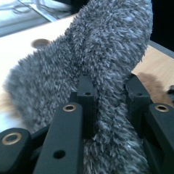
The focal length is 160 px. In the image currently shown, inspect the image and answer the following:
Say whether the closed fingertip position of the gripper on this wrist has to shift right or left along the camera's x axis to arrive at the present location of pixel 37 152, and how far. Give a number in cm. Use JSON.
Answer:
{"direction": "left", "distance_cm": 3.3}

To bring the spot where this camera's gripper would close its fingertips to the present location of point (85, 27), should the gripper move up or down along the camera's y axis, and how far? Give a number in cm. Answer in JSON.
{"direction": "up", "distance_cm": 4.4}

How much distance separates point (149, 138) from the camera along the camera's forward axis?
73 mm

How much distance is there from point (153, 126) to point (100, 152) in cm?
3.2

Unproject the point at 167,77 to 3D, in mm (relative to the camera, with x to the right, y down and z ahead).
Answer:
(196, -24, 371)

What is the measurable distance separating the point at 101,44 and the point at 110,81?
25mm

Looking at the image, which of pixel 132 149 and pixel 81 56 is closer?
pixel 132 149

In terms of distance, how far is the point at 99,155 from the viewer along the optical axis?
0.270 feet

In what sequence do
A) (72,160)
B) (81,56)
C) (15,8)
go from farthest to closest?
(15,8)
(81,56)
(72,160)

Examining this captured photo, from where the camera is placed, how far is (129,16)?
99 millimetres

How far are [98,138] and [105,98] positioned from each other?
2.2 centimetres

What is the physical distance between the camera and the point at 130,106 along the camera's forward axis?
8.4 centimetres

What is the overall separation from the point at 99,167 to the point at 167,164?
0.037 metres

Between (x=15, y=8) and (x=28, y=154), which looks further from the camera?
(x=15, y=8)

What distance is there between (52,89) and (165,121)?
8.2cm

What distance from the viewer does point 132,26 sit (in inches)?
3.84

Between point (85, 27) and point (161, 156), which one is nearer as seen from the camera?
point (161, 156)

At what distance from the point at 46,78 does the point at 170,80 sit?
33.1cm

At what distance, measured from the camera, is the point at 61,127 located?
0.210 feet

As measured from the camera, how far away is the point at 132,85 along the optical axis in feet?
0.295

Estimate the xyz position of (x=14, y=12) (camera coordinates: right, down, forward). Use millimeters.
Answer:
(-839, -869, 1867)

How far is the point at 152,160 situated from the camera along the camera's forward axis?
0.066m

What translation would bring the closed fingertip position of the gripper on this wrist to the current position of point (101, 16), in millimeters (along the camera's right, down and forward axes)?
(-1, -47, 8)

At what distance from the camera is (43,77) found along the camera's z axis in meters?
0.128

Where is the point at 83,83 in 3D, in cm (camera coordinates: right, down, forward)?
(-0.2, -0.2, 9.4)

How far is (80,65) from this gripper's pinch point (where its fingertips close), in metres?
0.023

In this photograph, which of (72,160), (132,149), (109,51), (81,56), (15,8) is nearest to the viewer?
(72,160)
